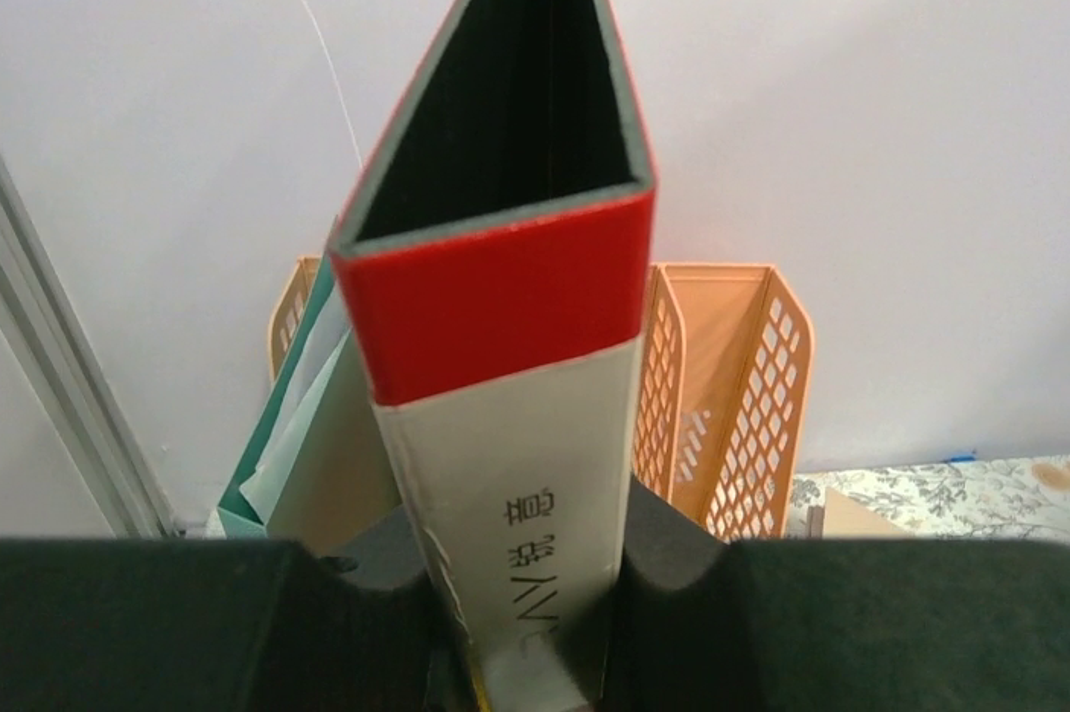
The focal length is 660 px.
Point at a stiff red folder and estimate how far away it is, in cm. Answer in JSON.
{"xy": [489, 241], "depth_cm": 4.7}
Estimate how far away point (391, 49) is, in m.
0.38
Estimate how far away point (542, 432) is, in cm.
6.2
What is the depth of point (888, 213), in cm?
49.8
